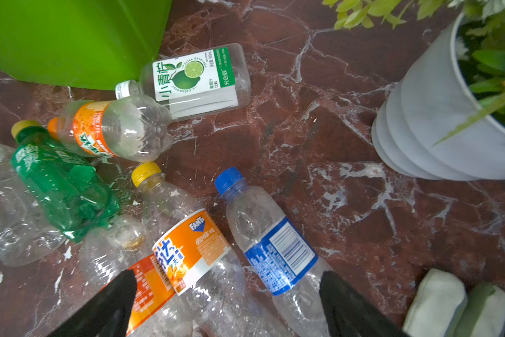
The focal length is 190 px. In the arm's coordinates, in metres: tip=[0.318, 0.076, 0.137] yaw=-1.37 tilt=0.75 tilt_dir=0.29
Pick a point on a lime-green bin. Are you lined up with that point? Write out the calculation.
Lime-green bin: pixel (72, 40)
Spot straight below the gripper: (230, 255)
Gap right in the image ≈ -0.155 m
Gap up in the image ≈ 0.193 m
Image right, in the arm's axes = (cos(yaw), sin(yaw)) = (cos(-1.37), sin(-1.37)) = (0.199, -0.980)
Image up, in the arm's axes = (-sin(yaw), cos(yaw)) = (0.980, 0.199)
Move = gap right × image right + gap up × image up = -0.155 × (0.199, -0.980) + 0.193 × (0.980, 0.199) = (0.158, 0.190) m
Target = tip + move = (0.318, 0.076) + (0.158, 0.190) = (0.476, 0.266) m
Distance to move = √(0.158² + 0.190²) = 0.247 m
Lined up (within 0.02 m)? 0.247 ≥ 0.02, so no
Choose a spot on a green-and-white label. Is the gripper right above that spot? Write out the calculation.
Green-and-white label: pixel (198, 72)
Spot straight below the gripper: (230, 255)
Gap right in the image ≈ -0.035 m
Gap up in the image ≈ 0.187 m
Image right, in the arm's axes = (cos(yaw), sin(yaw)) = (cos(-1.37), sin(-1.37)) = (0.199, -0.980)
Image up, in the arm's axes = (-sin(yaw), cos(yaw)) = (0.980, 0.199)
Move = gap right × image right + gap up × image up = -0.035 × (0.199, -0.980) + 0.187 × (0.980, 0.199) = (0.176, 0.072) m
Target = tip + move = (0.318, 0.076) + (0.176, 0.072) = (0.494, 0.148) m
Distance to move = √(0.176² + 0.072²) = 0.190 m
Lined up (within 0.02 m)? 0.190 ≥ 0.02, so no
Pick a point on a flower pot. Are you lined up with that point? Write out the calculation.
Flower pot: pixel (431, 102)
Spot straight below the gripper: (230, 255)
Gap right in the image ≈ 0.153 m
Gap up in the image ≈ 0.106 m
Image right, in the arm's axes = (cos(yaw), sin(yaw)) = (cos(-1.37), sin(-1.37)) = (0.199, -0.980)
Image up, in the arm's axes = (-sin(yaw), cos(yaw)) = (0.980, 0.199)
Move = gap right × image right + gap up × image up = 0.153 × (0.199, -0.980) + 0.106 × (0.980, 0.199) = (0.134, -0.129) m
Target = tip + move = (0.318, 0.076) + (0.134, -0.129) = (0.452, -0.053) m
Distance to move = √(0.134² + (-0.129)²) = 0.186 m
Lined up (within 0.02 m)? 0.186 ≥ 0.02, so no
